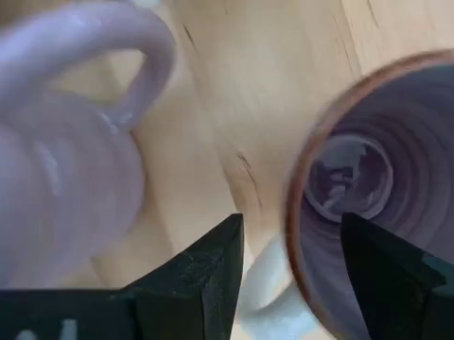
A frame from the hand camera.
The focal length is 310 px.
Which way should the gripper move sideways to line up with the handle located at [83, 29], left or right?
Left.
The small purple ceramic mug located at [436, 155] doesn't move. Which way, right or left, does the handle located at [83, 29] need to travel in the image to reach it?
Right.
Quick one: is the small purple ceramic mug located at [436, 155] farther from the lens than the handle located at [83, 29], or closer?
Farther.
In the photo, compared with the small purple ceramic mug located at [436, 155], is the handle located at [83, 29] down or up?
Up.
